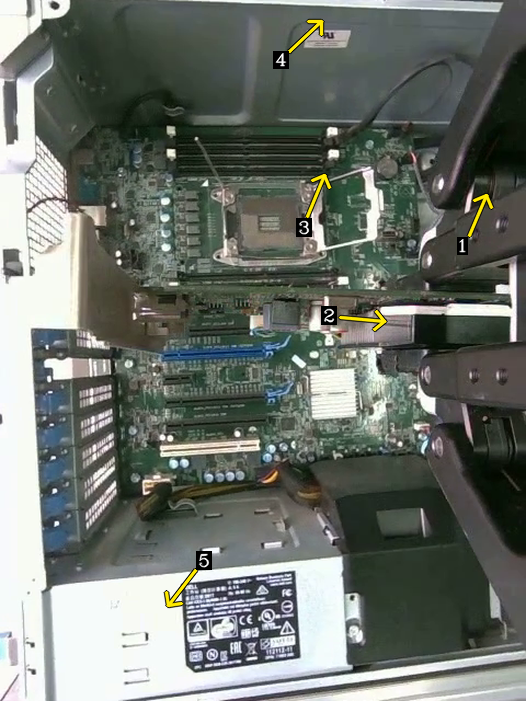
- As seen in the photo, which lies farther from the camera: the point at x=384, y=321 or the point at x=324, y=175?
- The point at x=324, y=175
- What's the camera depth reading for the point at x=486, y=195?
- ~3.9 inches
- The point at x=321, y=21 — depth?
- ~10.8 inches
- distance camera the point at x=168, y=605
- ~9.3 inches
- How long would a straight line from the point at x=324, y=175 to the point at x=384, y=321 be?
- ~12.0 inches
